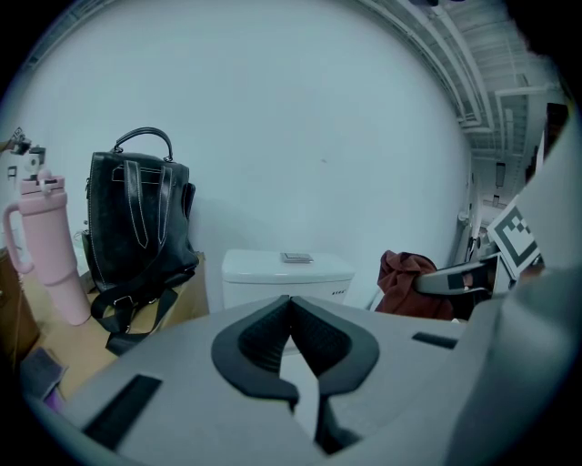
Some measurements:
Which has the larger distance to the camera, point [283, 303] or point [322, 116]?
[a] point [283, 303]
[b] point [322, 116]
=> b
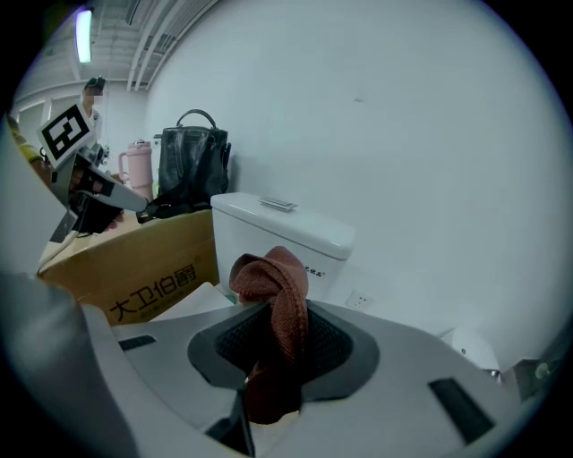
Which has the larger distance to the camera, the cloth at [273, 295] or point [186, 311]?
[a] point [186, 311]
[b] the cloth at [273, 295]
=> a
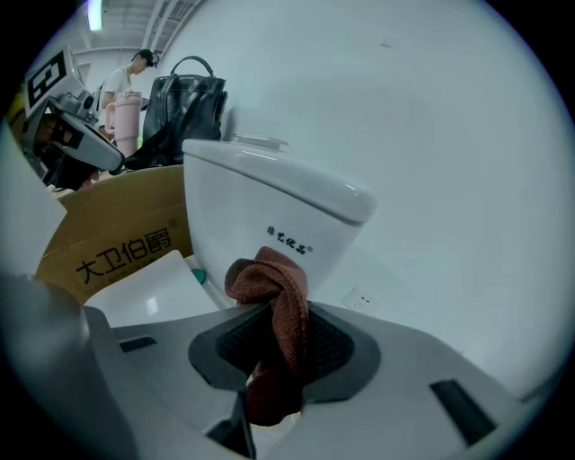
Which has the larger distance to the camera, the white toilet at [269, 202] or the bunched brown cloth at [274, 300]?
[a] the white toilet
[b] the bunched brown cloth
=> a
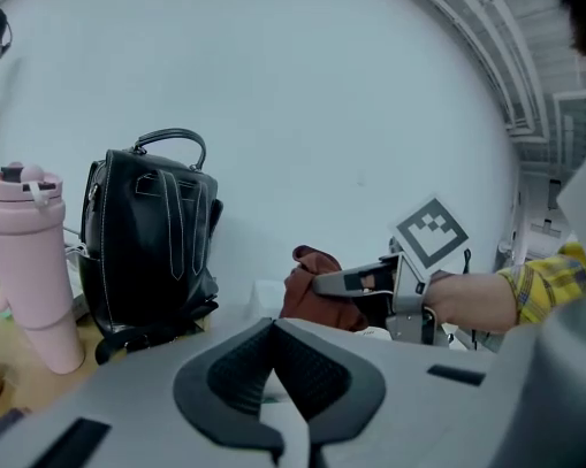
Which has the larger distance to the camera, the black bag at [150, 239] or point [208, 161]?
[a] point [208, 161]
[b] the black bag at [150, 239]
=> a
